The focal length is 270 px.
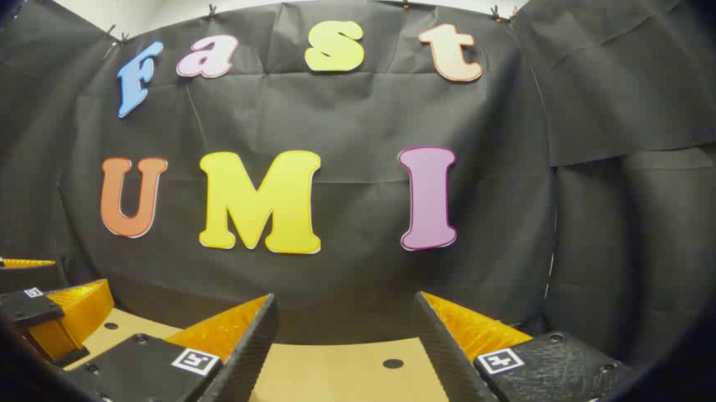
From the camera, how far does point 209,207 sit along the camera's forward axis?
66.3 cm

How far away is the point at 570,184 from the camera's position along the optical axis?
0.65 m

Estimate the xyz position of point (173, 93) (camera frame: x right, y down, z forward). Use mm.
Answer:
(-634, -407, 683)

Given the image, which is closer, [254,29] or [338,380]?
[338,380]

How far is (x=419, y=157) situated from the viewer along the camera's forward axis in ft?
2.35

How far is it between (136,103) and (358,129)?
0.83 meters

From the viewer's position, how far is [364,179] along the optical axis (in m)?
0.71

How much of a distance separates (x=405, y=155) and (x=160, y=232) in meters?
0.75

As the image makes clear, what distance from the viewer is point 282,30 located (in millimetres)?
741

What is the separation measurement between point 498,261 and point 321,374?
60.5cm

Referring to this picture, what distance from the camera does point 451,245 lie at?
0.71m

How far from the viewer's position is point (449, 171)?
0.72 m

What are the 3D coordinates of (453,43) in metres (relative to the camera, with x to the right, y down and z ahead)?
(0.370, -0.665, 0.799)

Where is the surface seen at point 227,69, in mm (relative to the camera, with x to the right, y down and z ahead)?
(-434, -485, 708)

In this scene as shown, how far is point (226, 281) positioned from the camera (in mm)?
637

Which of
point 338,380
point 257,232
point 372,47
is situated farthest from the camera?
point 372,47

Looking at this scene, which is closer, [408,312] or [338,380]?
[338,380]

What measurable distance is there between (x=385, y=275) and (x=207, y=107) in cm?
77.3

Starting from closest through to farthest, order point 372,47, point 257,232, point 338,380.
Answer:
point 338,380, point 257,232, point 372,47

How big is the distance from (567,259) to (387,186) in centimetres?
64.0

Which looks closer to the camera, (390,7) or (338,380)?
(338,380)

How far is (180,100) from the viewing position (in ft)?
2.24

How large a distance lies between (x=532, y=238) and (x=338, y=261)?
600mm
